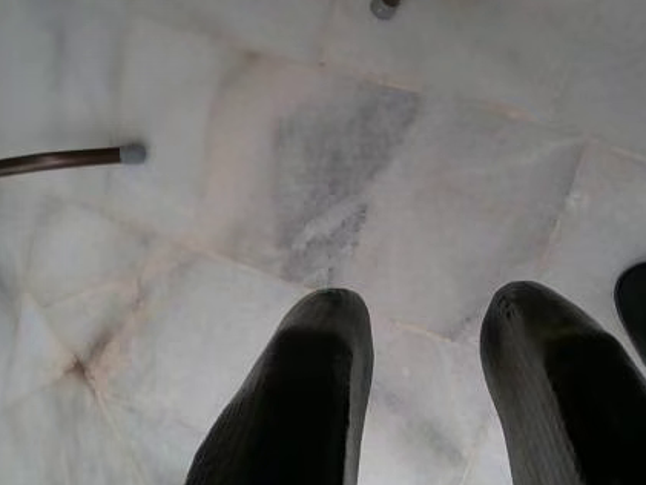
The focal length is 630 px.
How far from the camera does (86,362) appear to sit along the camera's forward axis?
910mm

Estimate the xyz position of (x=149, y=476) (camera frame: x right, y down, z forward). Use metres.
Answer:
(-0.238, 0.324, 0.872)

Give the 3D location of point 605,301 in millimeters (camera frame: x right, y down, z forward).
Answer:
(293, 61, 618)

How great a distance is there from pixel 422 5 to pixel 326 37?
0.119 m

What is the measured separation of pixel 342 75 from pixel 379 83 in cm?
4.7

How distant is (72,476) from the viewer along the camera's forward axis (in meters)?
0.931

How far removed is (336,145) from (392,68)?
10.7 centimetres

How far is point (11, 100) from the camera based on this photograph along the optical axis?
95.3 cm

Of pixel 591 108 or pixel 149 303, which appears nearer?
pixel 591 108

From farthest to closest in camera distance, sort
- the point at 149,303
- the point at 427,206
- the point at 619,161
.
the point at 149,303
the point at 427,206
the point at 619,161

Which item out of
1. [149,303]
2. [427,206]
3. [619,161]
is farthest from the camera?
[149,303]

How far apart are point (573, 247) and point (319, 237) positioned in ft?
0.951

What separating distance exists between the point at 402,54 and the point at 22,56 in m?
0.573

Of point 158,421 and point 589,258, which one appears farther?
point 158,421

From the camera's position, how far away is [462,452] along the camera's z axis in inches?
26.79

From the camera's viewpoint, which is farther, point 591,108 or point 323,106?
point 323,106

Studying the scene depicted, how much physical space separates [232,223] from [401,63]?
0.285m

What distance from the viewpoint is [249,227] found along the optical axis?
2.592ft

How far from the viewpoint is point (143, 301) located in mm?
864

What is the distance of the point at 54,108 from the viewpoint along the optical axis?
3.028ft

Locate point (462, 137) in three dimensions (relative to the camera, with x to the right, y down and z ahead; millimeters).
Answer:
(154, -115, 677)

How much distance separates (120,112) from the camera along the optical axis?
0.875m

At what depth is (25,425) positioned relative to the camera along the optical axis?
964 mm
